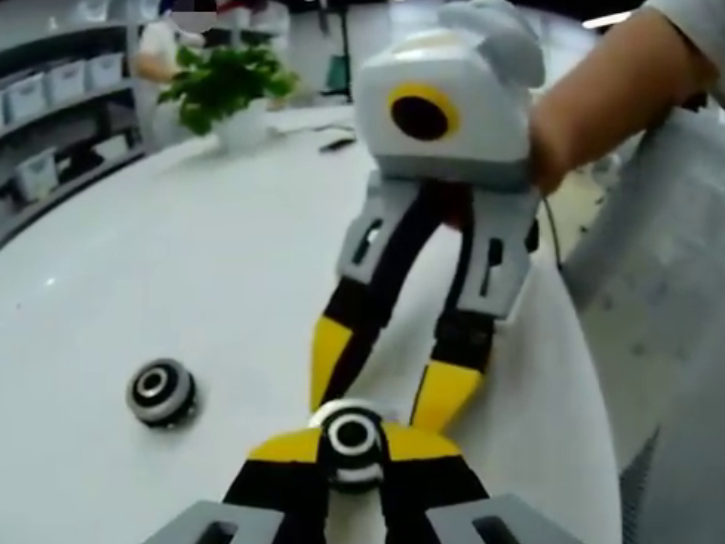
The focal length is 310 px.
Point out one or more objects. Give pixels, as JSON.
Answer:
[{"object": "black rubber ring", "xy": [353, 440]}]

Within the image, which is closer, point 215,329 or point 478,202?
point 478,202

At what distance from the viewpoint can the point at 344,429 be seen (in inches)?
4.75

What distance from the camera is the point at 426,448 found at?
0.08 meters

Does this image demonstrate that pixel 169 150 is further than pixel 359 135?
Yes

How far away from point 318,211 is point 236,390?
0.24 meters

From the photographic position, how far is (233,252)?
0.930 feet

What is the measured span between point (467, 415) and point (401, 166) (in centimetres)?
12.8

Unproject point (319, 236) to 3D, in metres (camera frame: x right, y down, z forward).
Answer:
(-0.041, -0.034, 0.299)

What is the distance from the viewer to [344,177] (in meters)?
0.45

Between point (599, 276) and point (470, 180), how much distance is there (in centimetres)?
17.8

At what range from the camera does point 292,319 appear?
20.5 cm

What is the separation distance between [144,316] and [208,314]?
2.49 inches

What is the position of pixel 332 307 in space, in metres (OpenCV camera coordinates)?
(-0.014, 0.017, 0.148)

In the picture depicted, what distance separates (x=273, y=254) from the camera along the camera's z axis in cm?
27.6

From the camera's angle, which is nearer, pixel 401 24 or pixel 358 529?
pixel 358 529

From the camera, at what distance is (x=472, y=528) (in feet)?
0.15

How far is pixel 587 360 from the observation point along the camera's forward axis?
0.524 feet
